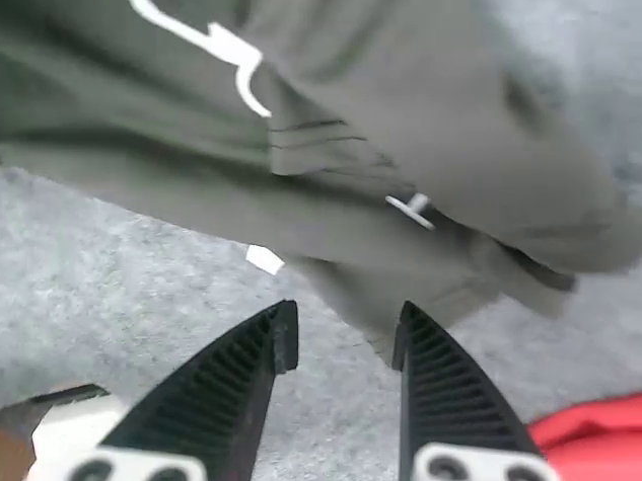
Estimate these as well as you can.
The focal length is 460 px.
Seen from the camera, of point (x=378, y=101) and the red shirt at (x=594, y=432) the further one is the red shirt at (x=594, y=432).
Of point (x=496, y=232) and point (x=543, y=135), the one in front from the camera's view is point (x=543, y=135).
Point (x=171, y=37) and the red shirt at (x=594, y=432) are 26.2 cm apart.
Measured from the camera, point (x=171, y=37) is 16.4 cm away.
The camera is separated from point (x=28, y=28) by 16.3 cm.
